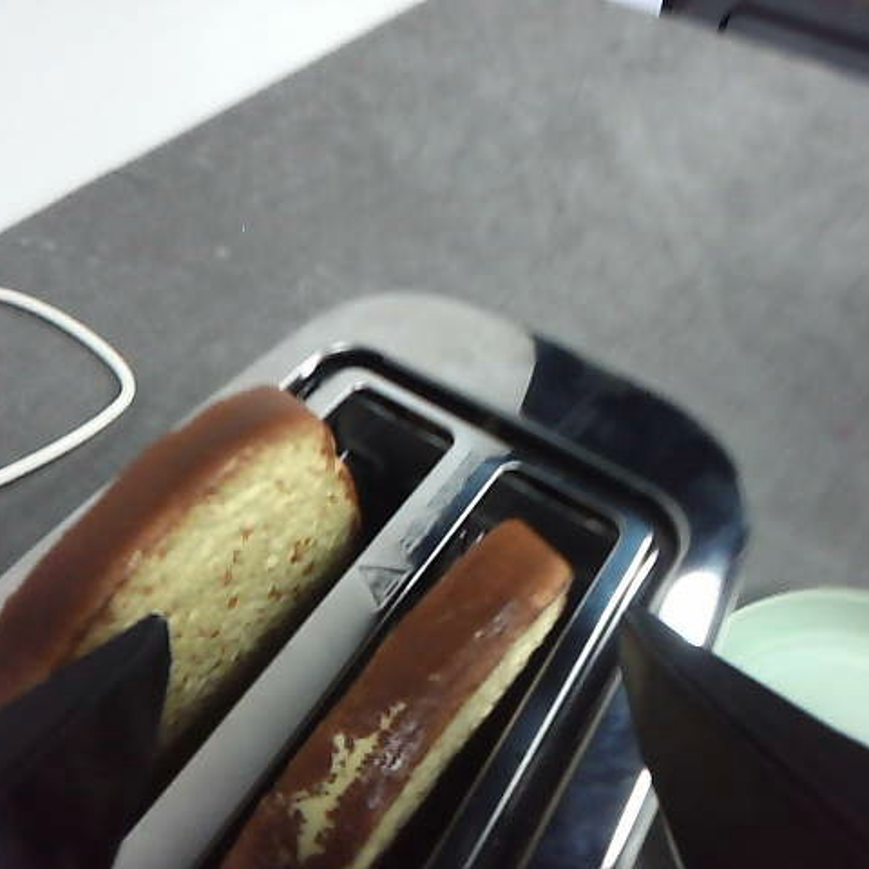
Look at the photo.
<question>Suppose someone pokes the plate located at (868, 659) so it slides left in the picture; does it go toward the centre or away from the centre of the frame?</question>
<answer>Toward the centre</answer>
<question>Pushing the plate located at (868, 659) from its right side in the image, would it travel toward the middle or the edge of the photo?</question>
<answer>The middle</answer>
